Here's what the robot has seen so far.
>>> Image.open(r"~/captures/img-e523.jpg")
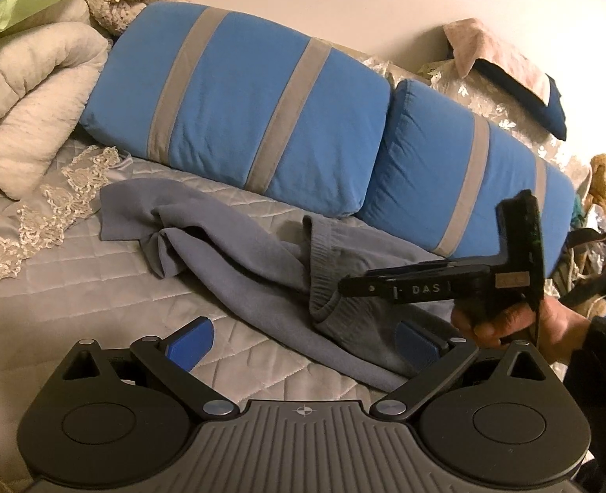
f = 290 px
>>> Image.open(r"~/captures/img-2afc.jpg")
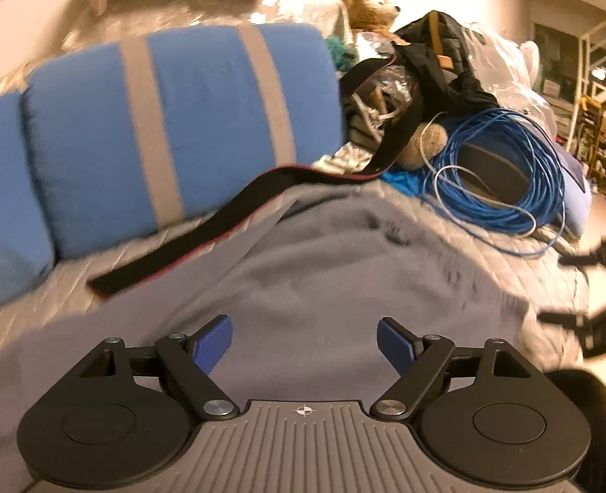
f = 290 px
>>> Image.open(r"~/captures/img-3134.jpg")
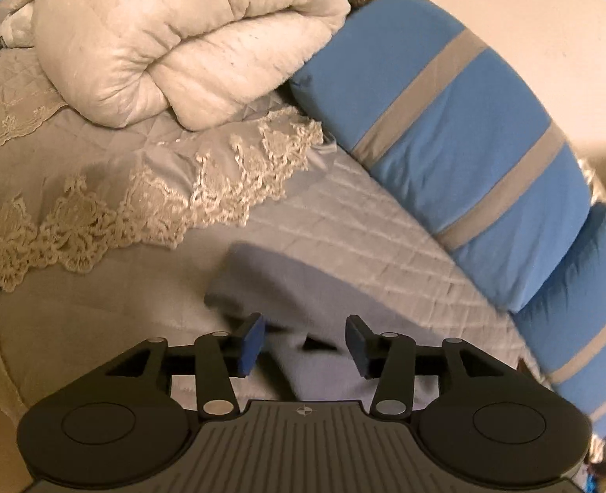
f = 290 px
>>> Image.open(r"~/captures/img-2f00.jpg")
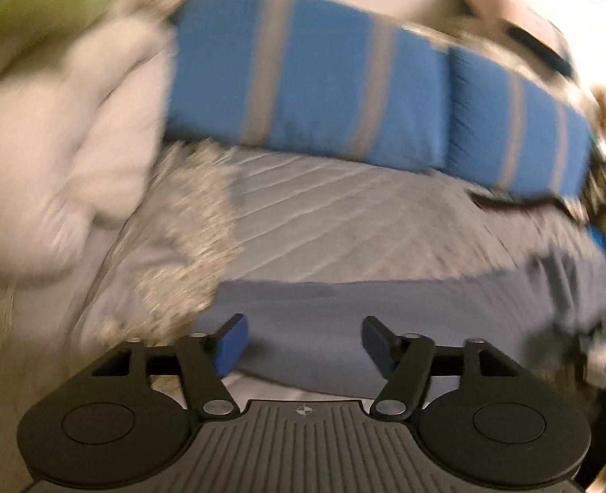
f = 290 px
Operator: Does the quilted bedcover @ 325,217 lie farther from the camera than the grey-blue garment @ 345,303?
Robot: yep
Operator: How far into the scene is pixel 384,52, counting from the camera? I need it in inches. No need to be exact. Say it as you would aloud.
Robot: eighteen inches
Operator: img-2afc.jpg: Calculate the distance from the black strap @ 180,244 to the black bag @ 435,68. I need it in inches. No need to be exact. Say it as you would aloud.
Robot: twenty-six inches
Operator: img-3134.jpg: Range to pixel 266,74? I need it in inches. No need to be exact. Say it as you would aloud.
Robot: fourteen inches
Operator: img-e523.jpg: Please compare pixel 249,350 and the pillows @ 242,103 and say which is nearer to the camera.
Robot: pixel 249,350
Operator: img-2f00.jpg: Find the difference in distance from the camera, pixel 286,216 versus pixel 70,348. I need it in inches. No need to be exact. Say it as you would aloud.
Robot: nine inches
